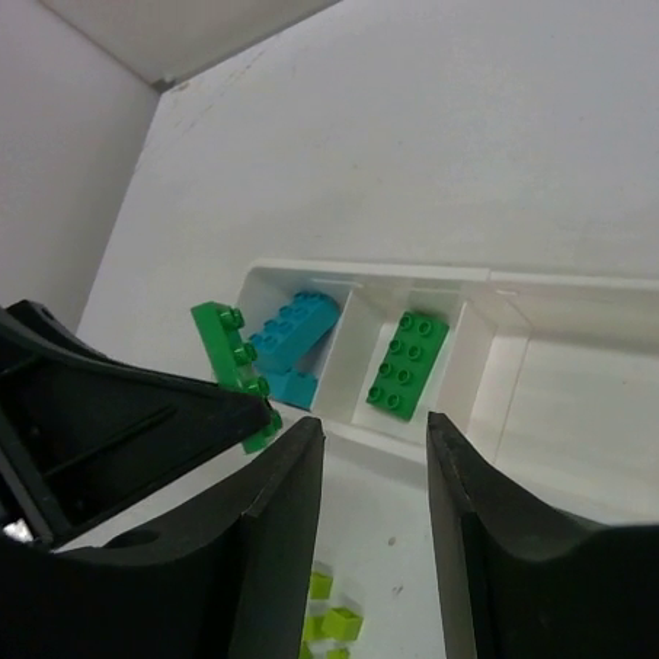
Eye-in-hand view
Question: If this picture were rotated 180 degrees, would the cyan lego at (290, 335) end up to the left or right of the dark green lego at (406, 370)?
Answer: Right

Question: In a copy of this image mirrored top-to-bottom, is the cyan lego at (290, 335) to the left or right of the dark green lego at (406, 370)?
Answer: Left

